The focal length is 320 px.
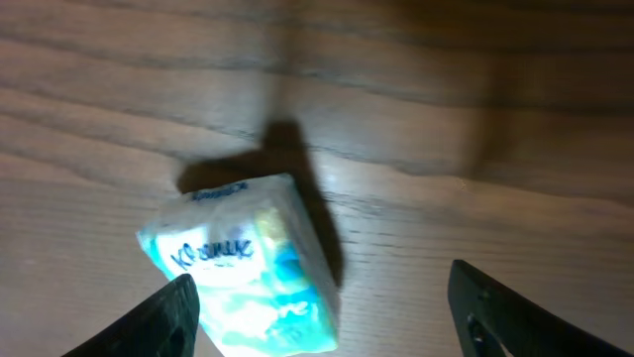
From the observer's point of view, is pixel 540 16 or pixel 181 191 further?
pixel 181 191

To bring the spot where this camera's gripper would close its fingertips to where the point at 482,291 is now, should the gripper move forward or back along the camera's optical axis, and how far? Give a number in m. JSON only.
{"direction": "back", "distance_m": 0.020}

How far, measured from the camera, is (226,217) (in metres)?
0.102

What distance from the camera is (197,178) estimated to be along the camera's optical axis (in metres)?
0.127

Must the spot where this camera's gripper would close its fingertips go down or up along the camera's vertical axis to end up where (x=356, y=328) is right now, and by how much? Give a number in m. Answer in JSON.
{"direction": "down", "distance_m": 0.043}

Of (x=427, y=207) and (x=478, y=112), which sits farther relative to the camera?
(x=427, y=207)

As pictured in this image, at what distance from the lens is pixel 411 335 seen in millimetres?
163

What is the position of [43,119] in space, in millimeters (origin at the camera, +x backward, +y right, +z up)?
(-121, -103, 22)

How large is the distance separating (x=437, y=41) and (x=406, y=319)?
127mm

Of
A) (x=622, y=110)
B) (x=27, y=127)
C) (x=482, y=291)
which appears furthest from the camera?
(x=27, y=127)

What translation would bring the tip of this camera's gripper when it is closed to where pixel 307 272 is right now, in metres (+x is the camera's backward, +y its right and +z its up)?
(-0.016, -0.002, 0.002)

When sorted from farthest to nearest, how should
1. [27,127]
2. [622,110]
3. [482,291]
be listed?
[27,127]
[622,110]
[482,291]

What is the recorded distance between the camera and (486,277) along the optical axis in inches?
3.12

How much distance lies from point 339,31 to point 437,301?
125mm

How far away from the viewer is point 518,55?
0.094 meters

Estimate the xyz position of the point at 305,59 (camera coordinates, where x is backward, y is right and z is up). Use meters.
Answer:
(-0.100, -0.003, 0.037)

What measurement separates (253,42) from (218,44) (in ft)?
0.037

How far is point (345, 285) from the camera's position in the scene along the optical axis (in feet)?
0.490

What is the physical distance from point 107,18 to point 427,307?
0.171 m

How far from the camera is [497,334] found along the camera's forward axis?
0.070 meters

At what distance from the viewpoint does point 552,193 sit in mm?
115

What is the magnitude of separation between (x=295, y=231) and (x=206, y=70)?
2.41 inches

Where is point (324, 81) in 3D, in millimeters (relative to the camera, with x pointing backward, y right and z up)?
(-103, 3, 31)

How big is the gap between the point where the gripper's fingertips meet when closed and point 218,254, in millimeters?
33

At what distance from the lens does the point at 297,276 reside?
10.8cm

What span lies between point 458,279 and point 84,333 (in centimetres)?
22.0

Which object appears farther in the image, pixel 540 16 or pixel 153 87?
pixel 153 87
